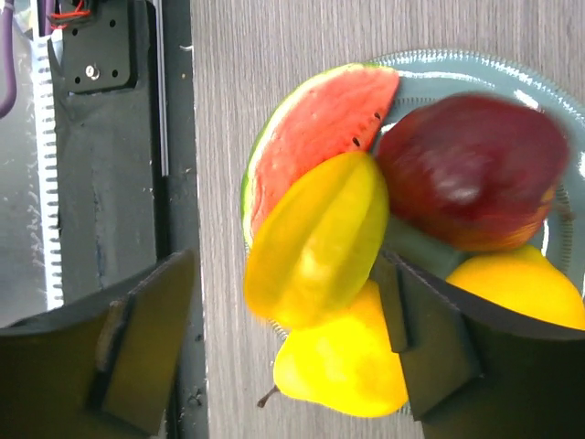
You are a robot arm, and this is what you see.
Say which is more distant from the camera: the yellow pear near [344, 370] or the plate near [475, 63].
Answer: The plate.
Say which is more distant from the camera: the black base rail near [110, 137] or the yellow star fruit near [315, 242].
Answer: The black base rail.
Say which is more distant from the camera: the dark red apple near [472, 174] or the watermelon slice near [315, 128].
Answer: The watermelon slice.
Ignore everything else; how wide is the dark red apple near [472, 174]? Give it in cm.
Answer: 8.2 centimetres.
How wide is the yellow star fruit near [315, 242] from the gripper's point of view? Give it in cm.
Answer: 5.5 centimetres.
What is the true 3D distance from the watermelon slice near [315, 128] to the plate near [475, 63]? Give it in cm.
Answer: 10.1 centimetres.
